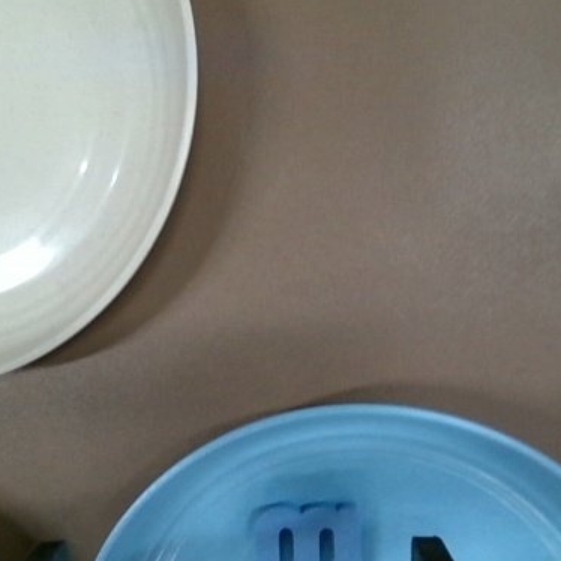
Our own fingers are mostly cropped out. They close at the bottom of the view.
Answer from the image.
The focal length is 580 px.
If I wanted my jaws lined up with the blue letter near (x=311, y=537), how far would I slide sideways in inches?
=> right by 0.8
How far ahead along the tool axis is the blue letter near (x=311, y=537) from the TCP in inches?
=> 1.3
